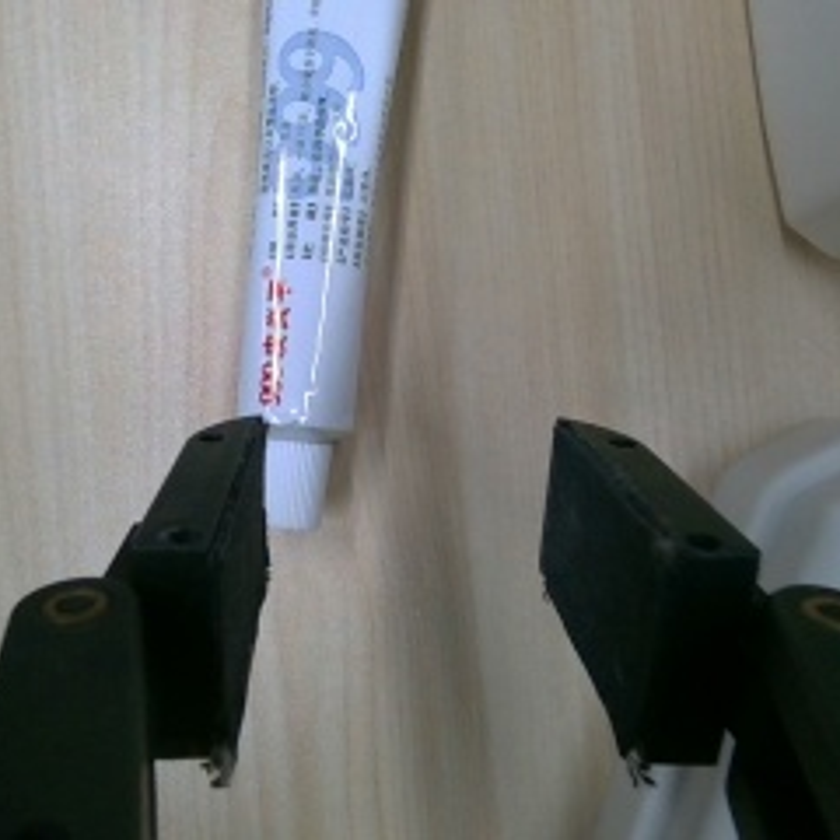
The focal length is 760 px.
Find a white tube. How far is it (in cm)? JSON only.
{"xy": [330, 36], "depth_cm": 13.7}
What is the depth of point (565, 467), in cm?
9.4
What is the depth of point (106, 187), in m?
0.156
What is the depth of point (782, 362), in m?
0.142
